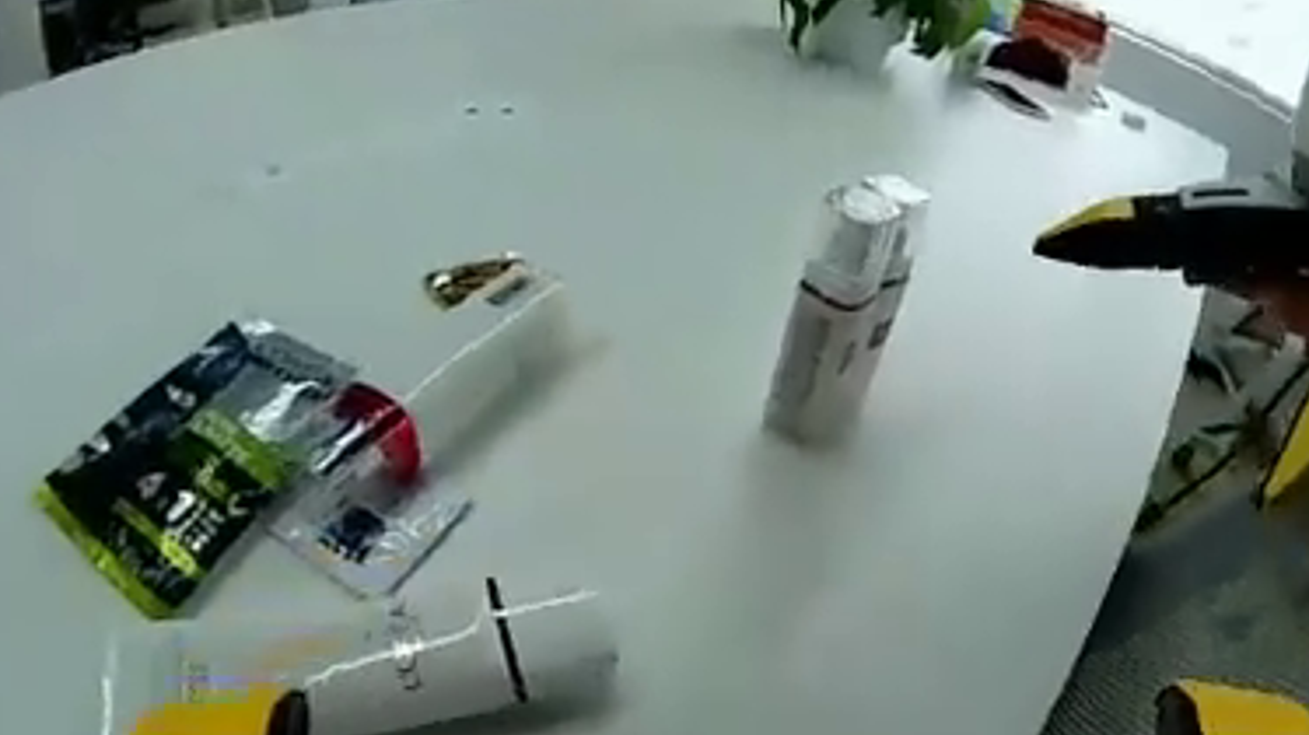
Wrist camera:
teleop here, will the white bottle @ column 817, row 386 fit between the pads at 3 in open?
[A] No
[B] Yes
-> B
